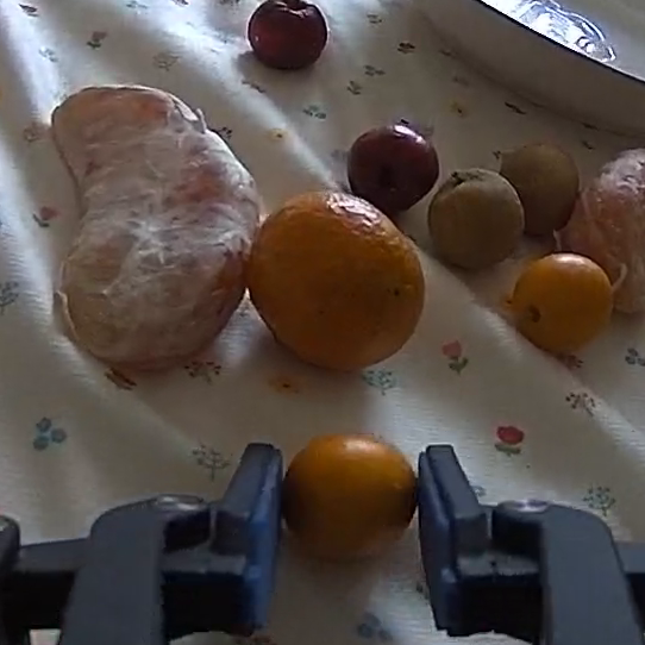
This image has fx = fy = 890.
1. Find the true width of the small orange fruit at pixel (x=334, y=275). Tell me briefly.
4.0 centimetres wide.
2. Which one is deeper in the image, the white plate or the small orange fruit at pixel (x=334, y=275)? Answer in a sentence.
The white plate lies farther out.
